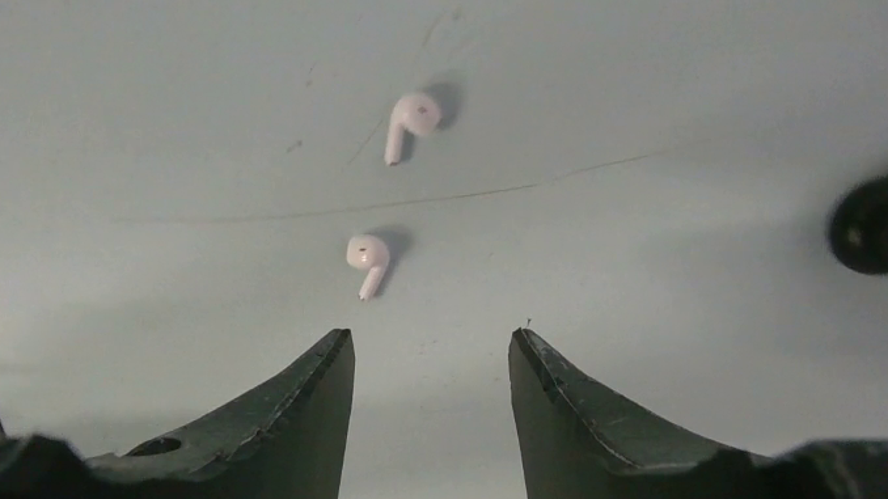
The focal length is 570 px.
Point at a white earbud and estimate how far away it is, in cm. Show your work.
Position in the image: (414, 118)
Endpoints: (387, 141), (434, 99)
Size in pixels = sqrt((434 - 387)^2 + (141 - 99)^2) = 63 px
Physical size: about 2.5 cm
Depth = focal length * physical size / size in pixels = 570 * 2.5 / 63 = 22.6 cm
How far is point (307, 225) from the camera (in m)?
0.250
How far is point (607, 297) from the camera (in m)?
0.252
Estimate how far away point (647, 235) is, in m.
0.241
